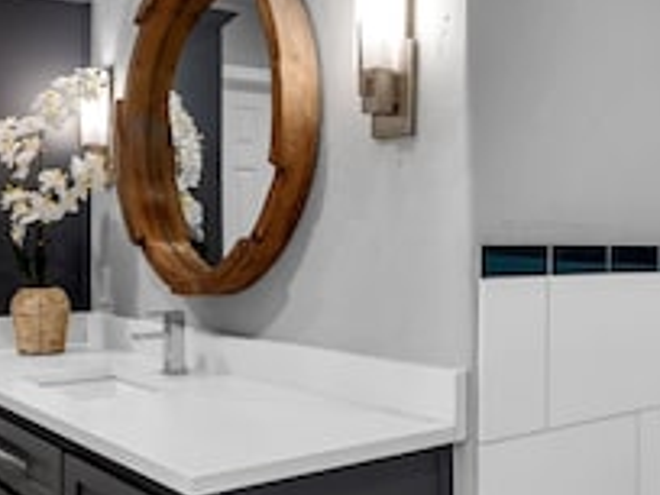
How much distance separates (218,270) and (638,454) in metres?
1.06

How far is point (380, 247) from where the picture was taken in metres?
1.83

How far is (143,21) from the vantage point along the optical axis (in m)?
2.43

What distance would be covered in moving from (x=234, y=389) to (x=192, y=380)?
212 mm

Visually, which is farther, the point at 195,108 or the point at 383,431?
the point at 195,108

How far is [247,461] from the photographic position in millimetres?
1387

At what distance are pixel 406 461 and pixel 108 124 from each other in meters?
1.56

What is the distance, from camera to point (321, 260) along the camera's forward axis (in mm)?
1980

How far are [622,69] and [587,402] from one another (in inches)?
28.8

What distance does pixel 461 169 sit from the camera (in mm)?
1664

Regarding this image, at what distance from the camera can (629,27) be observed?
1976mm

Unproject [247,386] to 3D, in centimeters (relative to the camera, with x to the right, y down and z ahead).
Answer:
(-20, 33, 211)

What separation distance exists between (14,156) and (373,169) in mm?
1322

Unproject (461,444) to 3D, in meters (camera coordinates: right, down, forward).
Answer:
(0.25, 0.37, 1.67)

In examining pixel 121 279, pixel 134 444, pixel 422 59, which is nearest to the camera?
pixel 134 444

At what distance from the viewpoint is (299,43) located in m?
1.97

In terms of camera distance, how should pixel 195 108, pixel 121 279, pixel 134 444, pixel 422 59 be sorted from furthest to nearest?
pixel 121 279 > pixel 195 108 > pixel 422 59 > pixel 134 444

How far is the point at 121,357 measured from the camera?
8.70 feet

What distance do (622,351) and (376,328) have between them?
1.80ft

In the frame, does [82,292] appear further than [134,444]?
Yes

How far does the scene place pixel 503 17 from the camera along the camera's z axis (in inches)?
67.7

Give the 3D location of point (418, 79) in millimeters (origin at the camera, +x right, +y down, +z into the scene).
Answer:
(173, -327, 1742)
